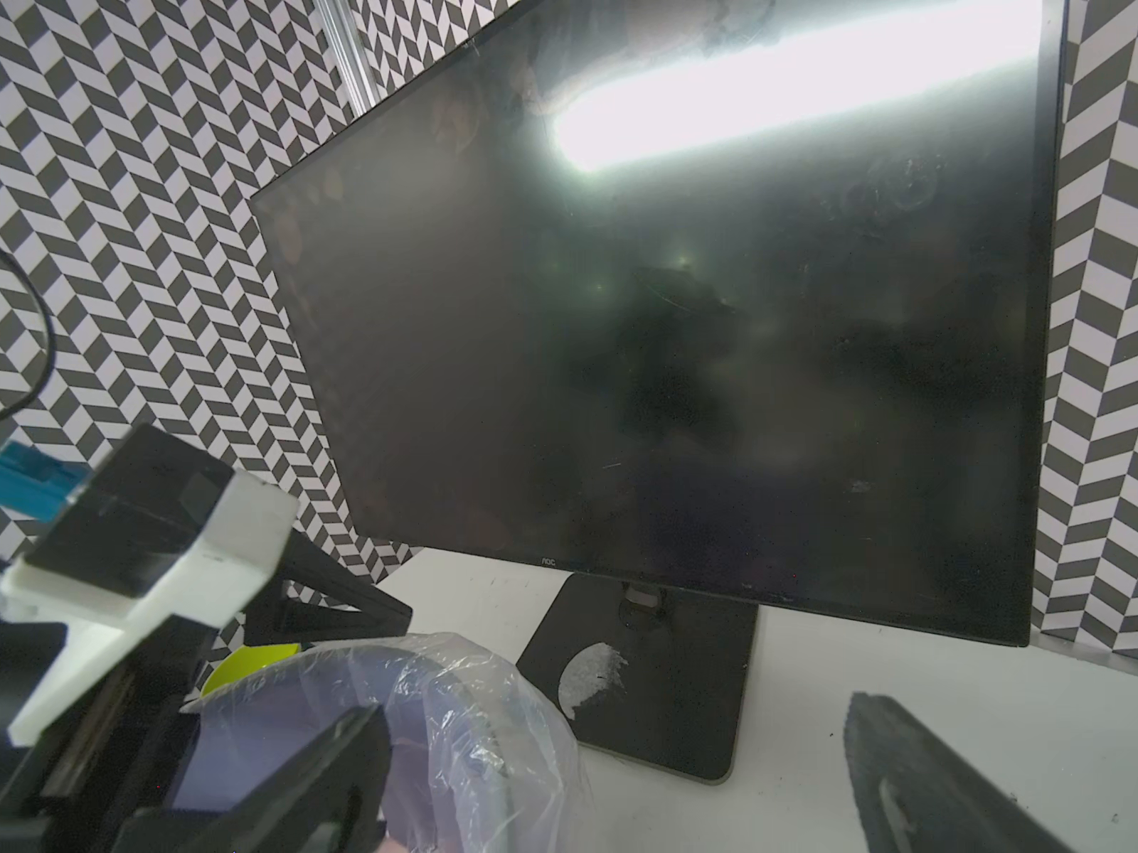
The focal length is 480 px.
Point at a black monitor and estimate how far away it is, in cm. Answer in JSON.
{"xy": [663, 264], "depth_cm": 27.1}
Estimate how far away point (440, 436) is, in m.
0.423
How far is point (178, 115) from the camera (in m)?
0.536
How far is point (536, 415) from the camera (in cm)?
35.5
